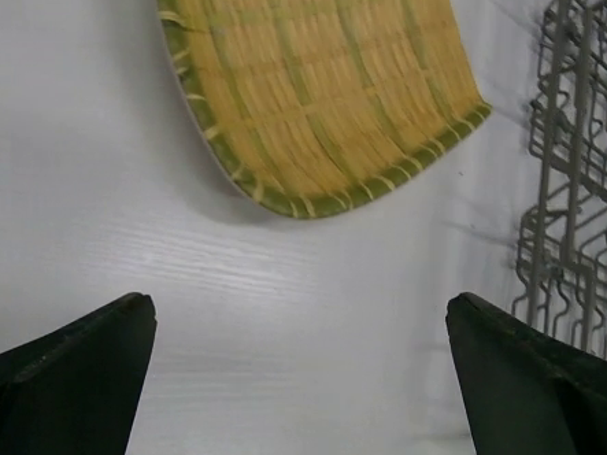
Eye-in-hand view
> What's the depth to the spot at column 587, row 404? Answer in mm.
74mm
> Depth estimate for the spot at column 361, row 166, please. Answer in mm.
294mm
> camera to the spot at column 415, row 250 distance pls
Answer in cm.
34.3cm
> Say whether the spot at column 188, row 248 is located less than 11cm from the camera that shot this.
No
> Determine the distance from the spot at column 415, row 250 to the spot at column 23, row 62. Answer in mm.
236mm
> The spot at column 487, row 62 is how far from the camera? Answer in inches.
15.9in
